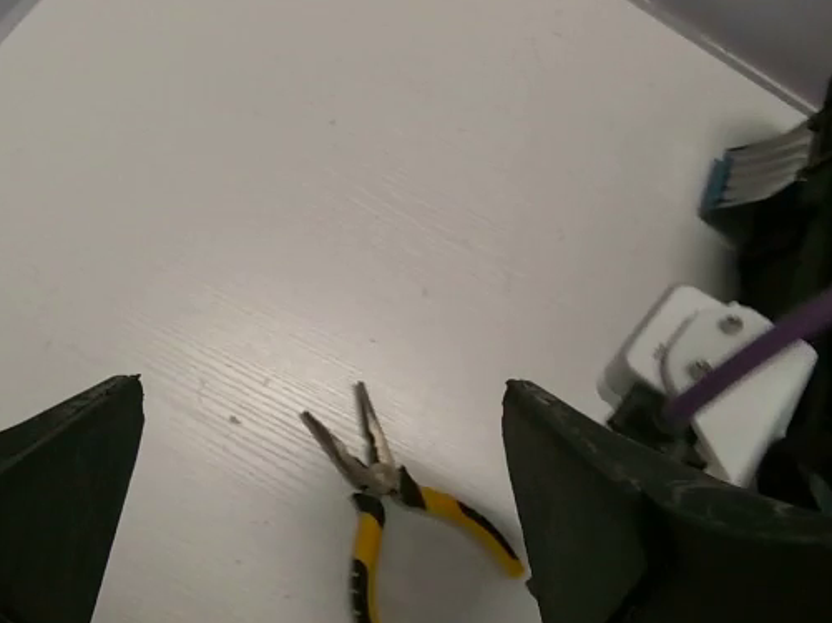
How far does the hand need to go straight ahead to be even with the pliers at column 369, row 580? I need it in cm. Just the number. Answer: 3.8
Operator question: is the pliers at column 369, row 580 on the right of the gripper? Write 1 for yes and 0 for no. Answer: 1
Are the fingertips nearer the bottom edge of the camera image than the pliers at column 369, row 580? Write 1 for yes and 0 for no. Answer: 0
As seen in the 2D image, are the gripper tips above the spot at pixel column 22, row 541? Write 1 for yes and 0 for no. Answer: 1
